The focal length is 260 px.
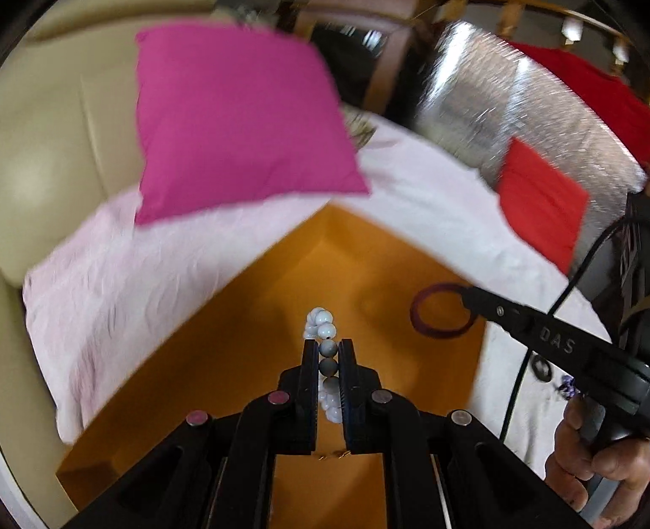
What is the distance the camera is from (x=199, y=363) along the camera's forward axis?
0.177 metres

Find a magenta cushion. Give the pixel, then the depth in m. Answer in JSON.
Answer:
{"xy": [236, 125], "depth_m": 0.281}

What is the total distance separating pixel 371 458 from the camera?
0.156 meters

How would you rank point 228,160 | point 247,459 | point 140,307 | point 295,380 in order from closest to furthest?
point 247,459 → point 295,380 → point 140,307 → point 228,160

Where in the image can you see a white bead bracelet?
[322, 324]

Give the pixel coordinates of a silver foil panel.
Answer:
(515, 99)

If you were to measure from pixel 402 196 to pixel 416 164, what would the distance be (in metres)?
0.100

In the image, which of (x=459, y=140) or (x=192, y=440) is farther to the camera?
(x=459, y=140)

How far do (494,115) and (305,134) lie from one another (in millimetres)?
830

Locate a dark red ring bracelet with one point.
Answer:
(441, 313)

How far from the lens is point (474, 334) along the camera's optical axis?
20.9cm

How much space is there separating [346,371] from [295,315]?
0.473ft

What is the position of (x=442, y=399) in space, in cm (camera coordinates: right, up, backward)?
(10.3, -11.6, -18.7)

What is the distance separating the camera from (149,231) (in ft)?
0.887

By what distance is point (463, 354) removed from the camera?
0.207 metres

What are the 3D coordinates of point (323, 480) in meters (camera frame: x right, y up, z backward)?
(-0.001, -0.154, -0.139)

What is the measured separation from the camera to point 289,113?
330 millimetres

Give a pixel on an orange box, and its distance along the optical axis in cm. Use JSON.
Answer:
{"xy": [223, 371], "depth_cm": 18.2}

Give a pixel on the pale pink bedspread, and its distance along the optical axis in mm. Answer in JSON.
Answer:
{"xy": [125, 269], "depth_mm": 225}

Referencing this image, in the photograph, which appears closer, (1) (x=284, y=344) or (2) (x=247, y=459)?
(2) (x=247, y=459)

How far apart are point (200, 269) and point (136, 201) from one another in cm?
16.7

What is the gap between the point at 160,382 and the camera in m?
0.142

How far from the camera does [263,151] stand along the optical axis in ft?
1.009
